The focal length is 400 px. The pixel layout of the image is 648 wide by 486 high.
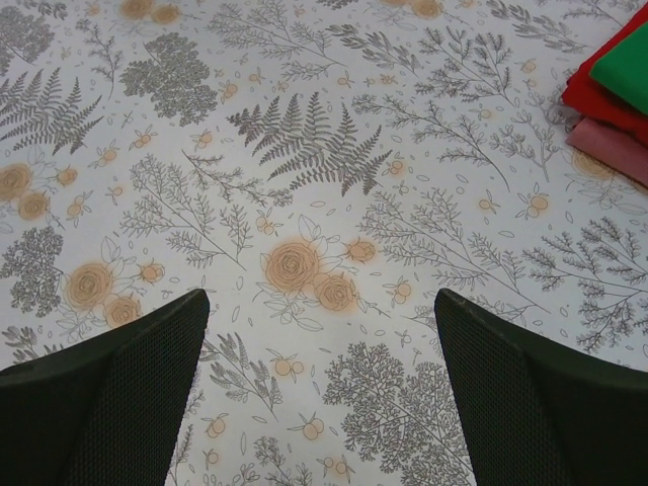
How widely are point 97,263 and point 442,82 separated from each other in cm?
34.6

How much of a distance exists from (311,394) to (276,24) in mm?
365

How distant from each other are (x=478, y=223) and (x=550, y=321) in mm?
88

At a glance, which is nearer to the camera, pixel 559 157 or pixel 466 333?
pixel 466 333

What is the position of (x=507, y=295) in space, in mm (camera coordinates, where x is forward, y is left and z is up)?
(292, -135, -35)

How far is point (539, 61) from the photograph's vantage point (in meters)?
0.363

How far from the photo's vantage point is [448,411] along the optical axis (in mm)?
268

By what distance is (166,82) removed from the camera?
400mm

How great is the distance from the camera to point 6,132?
15.66 inches

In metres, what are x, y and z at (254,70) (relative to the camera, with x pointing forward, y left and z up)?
(0.394, 0.069, 0.176)

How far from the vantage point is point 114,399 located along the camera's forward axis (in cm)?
8.4

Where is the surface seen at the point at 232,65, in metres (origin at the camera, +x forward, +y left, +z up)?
(0.400, 0.093, 0.184)

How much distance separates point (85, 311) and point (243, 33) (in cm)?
31.1

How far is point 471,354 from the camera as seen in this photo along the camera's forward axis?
0.112 metres

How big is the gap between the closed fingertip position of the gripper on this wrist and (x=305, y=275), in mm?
164

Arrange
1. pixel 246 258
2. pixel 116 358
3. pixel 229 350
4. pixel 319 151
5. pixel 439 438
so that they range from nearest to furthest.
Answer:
pixel 116 358 → pixel 439 438 → pixel 229 350 → pixel 246 258 → pixel 319 151

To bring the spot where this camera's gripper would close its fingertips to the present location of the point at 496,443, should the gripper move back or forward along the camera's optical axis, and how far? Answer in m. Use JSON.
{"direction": "back", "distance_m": 0.053}

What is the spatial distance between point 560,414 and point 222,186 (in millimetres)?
319

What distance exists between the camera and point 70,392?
2.73 inches

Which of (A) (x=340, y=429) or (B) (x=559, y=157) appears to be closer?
(A) (x=340, y=429)

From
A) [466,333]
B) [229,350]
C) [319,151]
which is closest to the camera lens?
[466,333]

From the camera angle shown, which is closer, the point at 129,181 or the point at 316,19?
the point at 129,181

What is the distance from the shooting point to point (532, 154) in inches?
13.01

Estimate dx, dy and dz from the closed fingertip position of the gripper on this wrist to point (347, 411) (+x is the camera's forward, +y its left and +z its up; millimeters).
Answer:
(125, -18, -94)

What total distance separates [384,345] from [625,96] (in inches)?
9.57

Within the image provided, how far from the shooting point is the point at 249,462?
269 mm

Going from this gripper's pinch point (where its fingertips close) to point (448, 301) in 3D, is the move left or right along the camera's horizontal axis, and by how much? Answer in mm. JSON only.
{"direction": "right", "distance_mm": 44}
